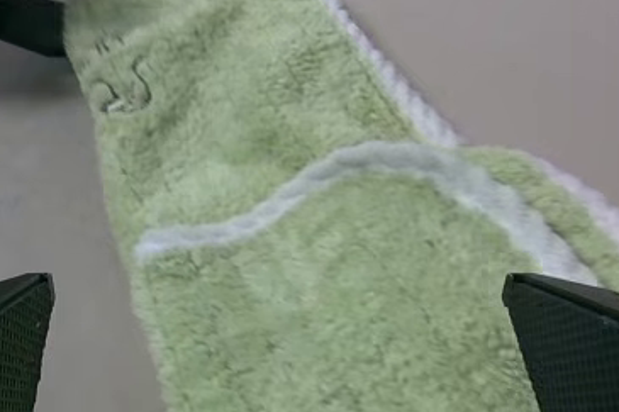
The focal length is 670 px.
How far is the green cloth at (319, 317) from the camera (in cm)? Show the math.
True size ≈ 13.5 cm
Edge pixels: (156, 363), (614, 235)
Size in the image = √((614 − 156)² + (363 − 235)²) = 476 px
Depth = focal length × true size ÷ size in the image = 670 × 13.5 ÷ 476 = 19.0 cm
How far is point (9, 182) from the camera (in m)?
0.28
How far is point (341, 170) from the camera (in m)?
0.23
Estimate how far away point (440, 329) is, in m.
0.18
